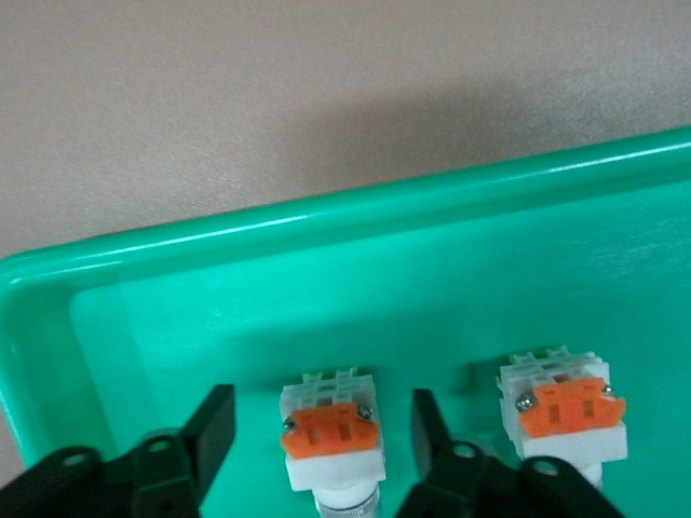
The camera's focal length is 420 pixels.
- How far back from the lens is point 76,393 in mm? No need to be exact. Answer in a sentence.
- The camera sees point 76,393 at a depth of 177 mm.
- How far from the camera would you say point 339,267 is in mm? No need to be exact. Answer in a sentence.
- The range from the camera to point 339,267 is 169 mm.
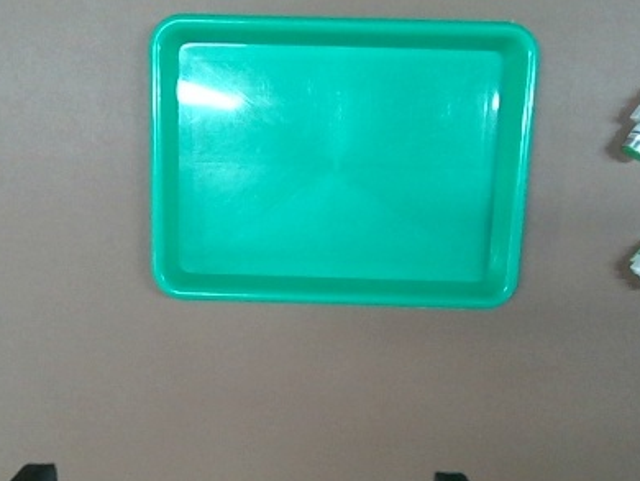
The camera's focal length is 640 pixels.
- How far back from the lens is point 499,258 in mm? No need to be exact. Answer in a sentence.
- The camera sees point 499,258 at a depth of 601 mm.
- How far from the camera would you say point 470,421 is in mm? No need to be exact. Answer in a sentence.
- The range from the camera to point 470,421 is 638 mm.
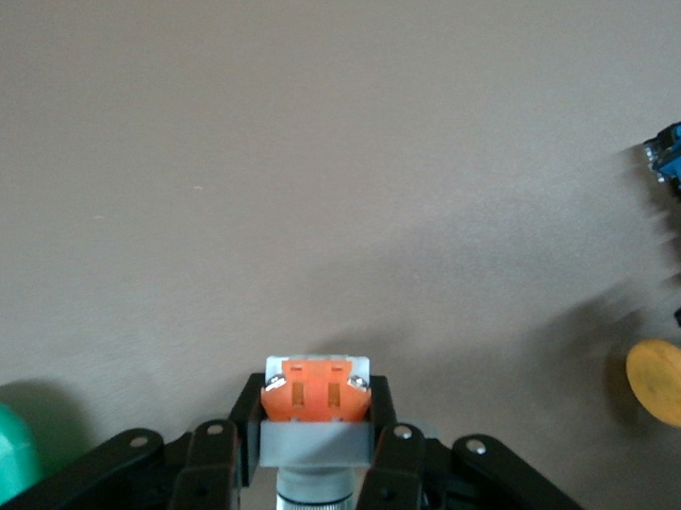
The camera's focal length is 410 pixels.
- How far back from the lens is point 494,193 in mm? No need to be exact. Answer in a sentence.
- The camera sees point 494,193 at a depth of 211 mm.
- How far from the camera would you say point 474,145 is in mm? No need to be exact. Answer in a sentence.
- The range from the camera to point 474,145 is 214 mm.
